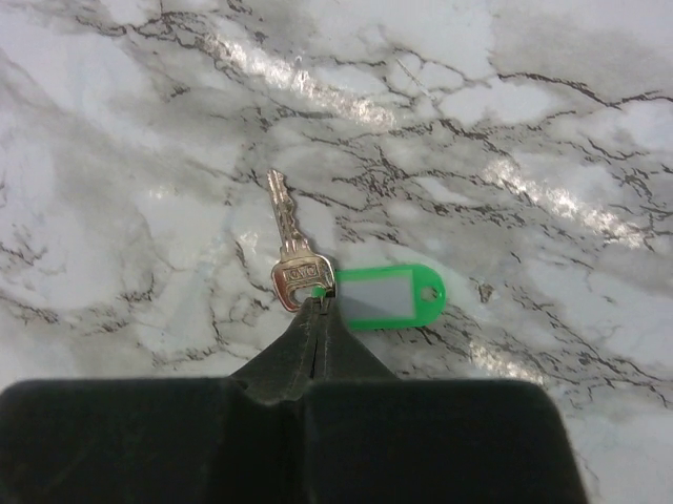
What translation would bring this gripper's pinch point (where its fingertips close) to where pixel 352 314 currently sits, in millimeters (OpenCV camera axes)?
(11, 2, 3)

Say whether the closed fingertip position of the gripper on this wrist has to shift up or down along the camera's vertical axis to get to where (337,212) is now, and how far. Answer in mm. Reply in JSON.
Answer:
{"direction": "up", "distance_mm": 35}

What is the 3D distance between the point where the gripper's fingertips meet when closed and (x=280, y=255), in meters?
0.026

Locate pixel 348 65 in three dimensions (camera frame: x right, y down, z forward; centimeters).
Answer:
(0.3, -6.4, 13.8)

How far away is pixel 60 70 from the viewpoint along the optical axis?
158mm

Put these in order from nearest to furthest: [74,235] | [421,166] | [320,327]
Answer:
[320,327]
[421,166]
[74,235]

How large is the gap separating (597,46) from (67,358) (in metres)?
0.239

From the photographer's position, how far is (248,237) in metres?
0.158

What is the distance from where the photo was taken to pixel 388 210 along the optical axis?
0.146 meters

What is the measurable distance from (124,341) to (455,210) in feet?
0.486

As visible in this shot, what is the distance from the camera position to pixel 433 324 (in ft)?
0.495

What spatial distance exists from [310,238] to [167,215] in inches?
2.31

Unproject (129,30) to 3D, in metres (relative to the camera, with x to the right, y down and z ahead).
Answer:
(-0.077, -0.082, 0.150)

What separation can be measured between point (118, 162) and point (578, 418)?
199 mm

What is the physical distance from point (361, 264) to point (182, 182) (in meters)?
0.075

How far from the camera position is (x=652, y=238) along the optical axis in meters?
0.132

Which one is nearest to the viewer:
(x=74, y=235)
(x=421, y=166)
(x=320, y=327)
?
(x=320, y=327)

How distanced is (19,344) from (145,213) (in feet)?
0.316

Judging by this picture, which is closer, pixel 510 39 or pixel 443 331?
pixel 510 39

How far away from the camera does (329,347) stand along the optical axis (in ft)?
0.322

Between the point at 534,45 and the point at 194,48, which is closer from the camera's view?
the point at 534,45

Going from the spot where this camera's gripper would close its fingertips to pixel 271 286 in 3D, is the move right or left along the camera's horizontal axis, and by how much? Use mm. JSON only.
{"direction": "left", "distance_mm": 20}

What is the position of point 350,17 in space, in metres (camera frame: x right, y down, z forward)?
(0.004, -0.078, 0.135)

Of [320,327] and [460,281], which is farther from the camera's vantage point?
[460,281]

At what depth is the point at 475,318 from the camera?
147 millimetres

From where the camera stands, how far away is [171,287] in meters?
0.168

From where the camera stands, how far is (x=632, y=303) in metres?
0.137
